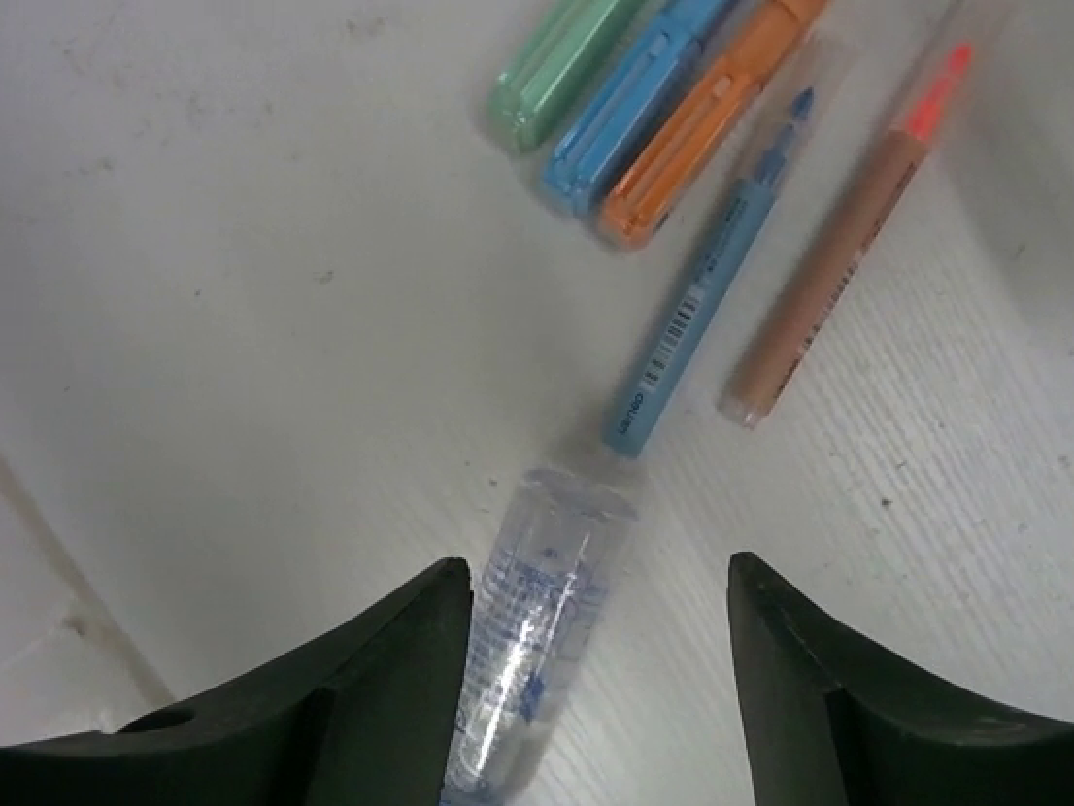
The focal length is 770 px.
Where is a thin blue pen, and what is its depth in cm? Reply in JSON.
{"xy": [709, 292], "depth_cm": 19.1}
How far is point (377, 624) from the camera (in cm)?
10.6
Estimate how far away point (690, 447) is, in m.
0.208
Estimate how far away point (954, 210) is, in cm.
19.4
